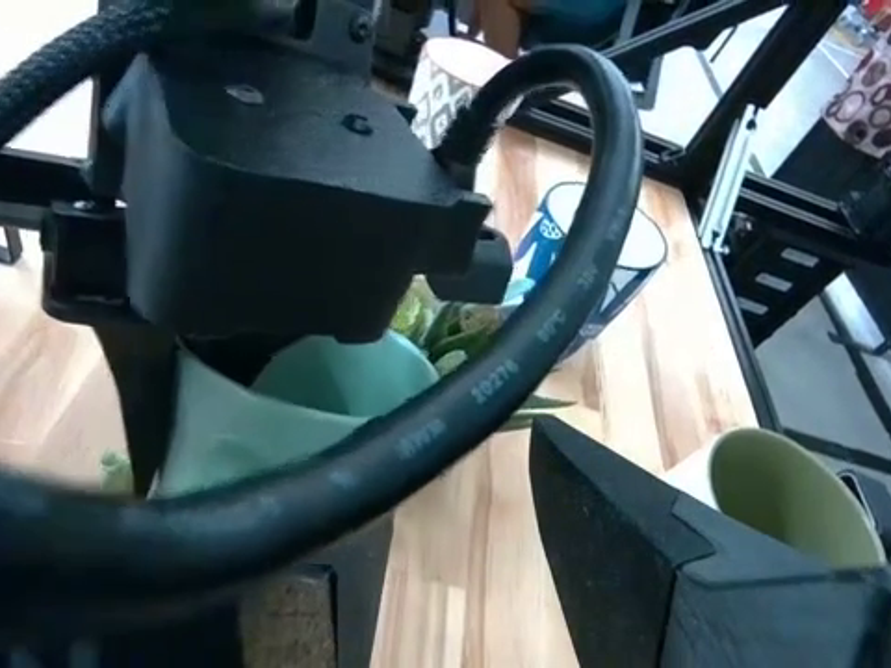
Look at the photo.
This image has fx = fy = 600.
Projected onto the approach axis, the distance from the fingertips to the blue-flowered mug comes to 27 cm.
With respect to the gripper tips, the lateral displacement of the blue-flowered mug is 13 cm right.
